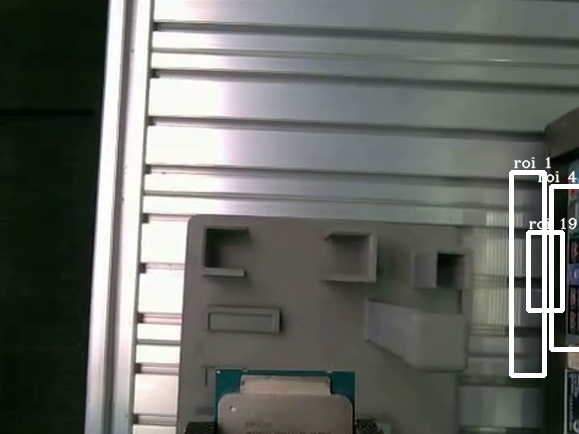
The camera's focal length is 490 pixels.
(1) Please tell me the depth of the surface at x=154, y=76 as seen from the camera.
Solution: 404mm, roughly.
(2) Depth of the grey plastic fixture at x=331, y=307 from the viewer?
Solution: Roughly 380mm from the viewpoint.
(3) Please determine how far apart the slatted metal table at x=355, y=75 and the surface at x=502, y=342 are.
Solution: About 246mm, straight-line.
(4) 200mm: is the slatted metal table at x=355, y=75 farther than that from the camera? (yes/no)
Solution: Yes
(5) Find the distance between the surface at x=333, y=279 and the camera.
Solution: Around 346mm.
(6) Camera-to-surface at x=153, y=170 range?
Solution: 392mm, roughly.
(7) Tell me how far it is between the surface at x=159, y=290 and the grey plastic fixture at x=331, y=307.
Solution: That's roughly 136mm.
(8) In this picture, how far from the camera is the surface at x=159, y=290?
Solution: Looks like 379mm.
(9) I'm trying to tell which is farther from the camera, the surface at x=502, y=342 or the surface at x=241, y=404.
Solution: Looks like the surface at x=502, y=342.
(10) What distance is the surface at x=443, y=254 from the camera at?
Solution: Estimated at 357mm.
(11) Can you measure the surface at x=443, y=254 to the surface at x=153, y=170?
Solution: Estimated: 234mm.
